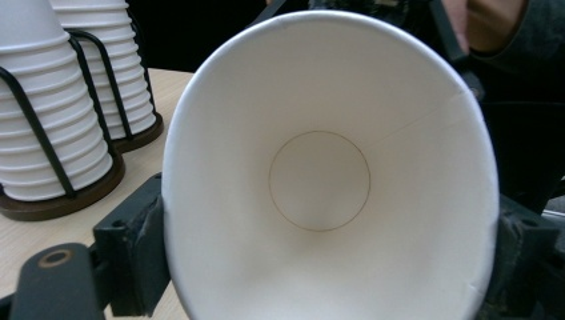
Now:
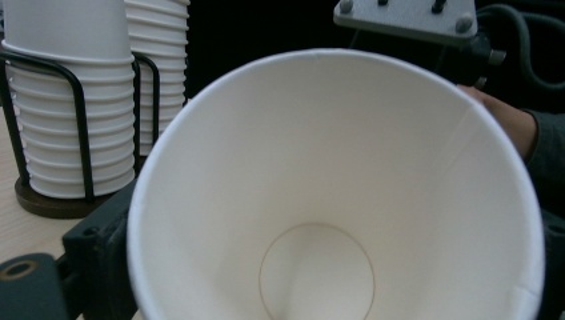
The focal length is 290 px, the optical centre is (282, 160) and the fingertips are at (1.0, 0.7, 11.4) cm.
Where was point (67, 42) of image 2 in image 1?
out of view
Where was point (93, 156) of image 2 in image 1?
[59, 151]
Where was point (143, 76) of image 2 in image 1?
[87, 54]
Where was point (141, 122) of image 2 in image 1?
[102, 104]
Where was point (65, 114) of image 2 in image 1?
[10, 113]
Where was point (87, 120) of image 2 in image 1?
[37, 115]
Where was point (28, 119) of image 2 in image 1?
out of view
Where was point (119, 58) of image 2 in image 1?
[50, 38]
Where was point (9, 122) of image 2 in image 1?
out of view
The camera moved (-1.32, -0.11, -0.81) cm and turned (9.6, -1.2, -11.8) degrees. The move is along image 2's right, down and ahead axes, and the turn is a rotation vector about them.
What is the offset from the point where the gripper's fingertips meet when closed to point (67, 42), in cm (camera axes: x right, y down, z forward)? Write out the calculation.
Match in image 1: out of view, so can't triangulate
Depth ≈ 20.7 cm
Right of the camera ≈ -15.5 cm
Down from the camera ≈ -8.5 cm
From the fingertips = (right, down, depth) − fingertips = (-15.5, -8.5, 20.7) − (1.0, 0.7, 11.4) = (-16.5, -9.2, 9.3) cm
Between the fingers? no
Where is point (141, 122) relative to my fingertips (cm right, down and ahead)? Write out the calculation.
Match in image 1: (102, 104)
Lens distortion: small
Without the rotation = (102, 104) rotated by (-9.6, 1.2, 11.8) degrees = (125, 120)
Shift in x = 125 − 141 = -16 px
Pixels from centre = 125 − 282 = -157 px
Depth = (focal length × move right − pixels from centre × move ahead) / shift = (290 × (-1.32) − (-157) × (-0.81)) / (-16) = (-382.8 − 127.17) / (-16) = -509.97 / (-16) = 31.9 cm
Right of the camera ≈ -15.6 cm
Down from the camera ≈ -4.3 cm
From the fingertips = (right, down, depth) − fingertips = (-15.6, -4.3, 31.9) − (1.0, 0.7, 11.4) = (-16.6, -5.0, 20.5) cm
Between the fingers? no
